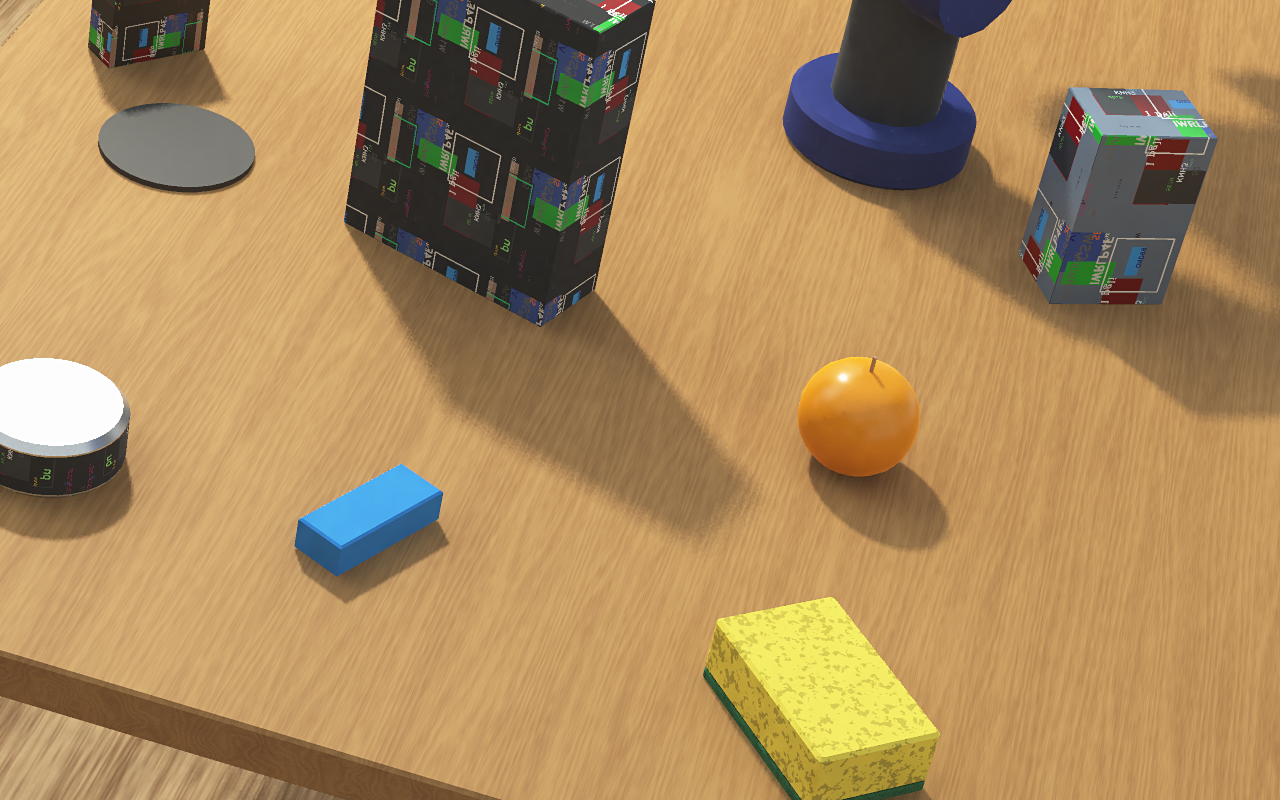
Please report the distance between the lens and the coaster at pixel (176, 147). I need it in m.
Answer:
1.91
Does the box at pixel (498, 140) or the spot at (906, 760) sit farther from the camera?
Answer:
box at pixel (498, 140)
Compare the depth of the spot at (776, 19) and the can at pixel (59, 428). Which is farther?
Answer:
spot at (776, 19)
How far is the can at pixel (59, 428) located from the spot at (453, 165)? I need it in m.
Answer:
0.32
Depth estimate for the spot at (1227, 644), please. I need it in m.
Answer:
1.71
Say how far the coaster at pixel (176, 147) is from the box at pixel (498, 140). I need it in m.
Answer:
0.24
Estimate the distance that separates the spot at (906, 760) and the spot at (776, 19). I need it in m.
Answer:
0.81
